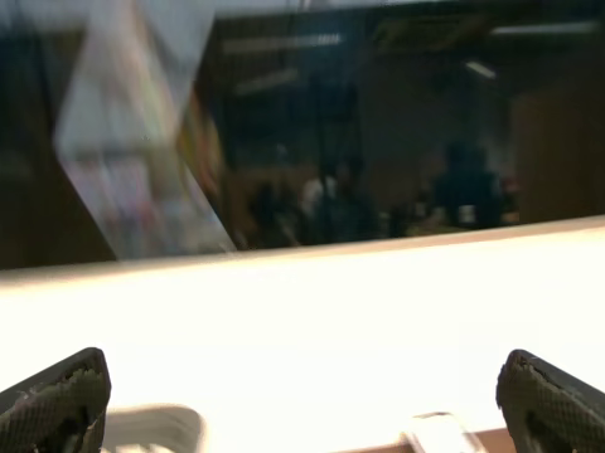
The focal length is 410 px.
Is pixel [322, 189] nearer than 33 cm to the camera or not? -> no
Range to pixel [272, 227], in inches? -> 29.1 in
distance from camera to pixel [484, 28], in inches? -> 29.5 in
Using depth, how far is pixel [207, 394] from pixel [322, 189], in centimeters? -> 41.8 cm
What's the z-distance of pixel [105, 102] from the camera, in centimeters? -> 69.5 cm
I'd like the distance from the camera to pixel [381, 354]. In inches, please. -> 29.1 in
